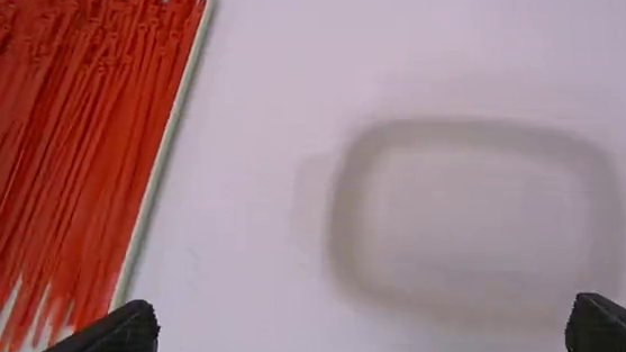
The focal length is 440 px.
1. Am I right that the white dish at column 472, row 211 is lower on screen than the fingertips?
No.
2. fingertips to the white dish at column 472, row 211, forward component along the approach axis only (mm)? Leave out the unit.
196
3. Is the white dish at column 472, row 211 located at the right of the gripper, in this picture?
Yes.
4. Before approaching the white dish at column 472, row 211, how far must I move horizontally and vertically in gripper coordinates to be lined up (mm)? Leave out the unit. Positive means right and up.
[77, -97]
